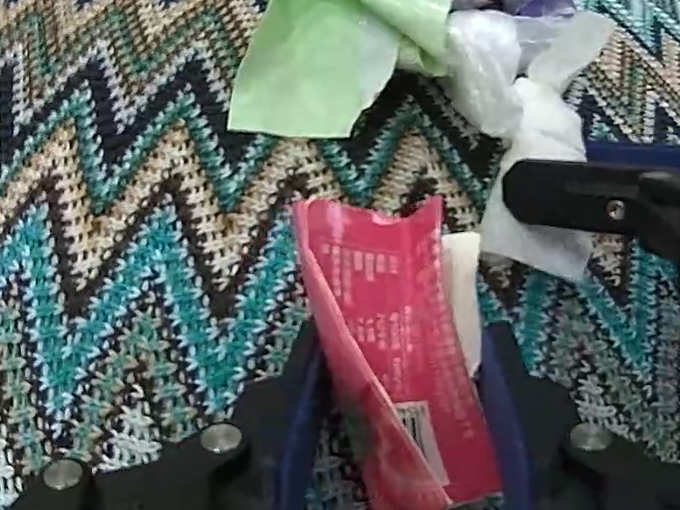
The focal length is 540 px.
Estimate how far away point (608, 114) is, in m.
0.231
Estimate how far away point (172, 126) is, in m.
0.172
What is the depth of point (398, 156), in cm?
18.6
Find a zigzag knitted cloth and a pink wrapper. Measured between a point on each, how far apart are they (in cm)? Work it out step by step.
Zigzag knitted cloth: pixel (22, 247), depth ≈ 13.1 cm
Pink wrapper: pixel (372, 275), depth ≈ 11.3 cm
Gap in the image plane ≈ 10.8 cm
Depth gap = 13.1 - 11.3 = 1.8 cm
Distance = √(gap in the image plane² + depth gap²) = √(10.8² + 1.8²) = 10.9 cm
